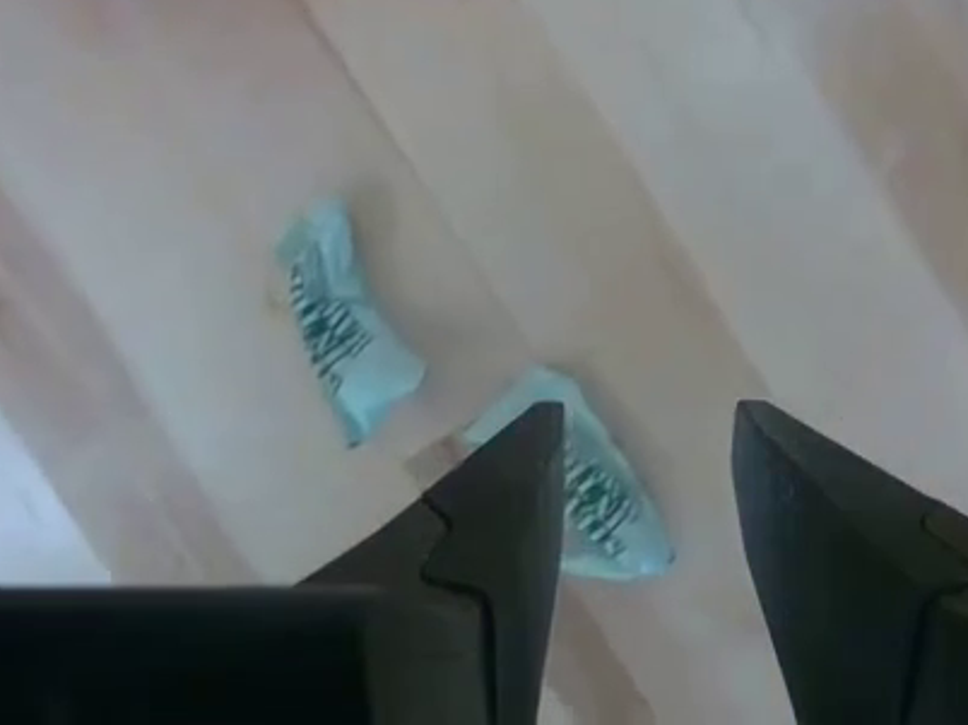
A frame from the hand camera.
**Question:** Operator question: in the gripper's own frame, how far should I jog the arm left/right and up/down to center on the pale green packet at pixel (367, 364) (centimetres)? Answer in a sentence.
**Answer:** In the tool frame, pointing the fingers straight at the pale green packet at pixel (367, 364) calls for a shift of 6.2 cm to the left and 2.7 cm down.

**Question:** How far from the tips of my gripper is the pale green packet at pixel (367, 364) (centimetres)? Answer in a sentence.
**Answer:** The straight-line distance between the gripper tips and the pale green packet at pixel (367, 364) is 10.3 cm.

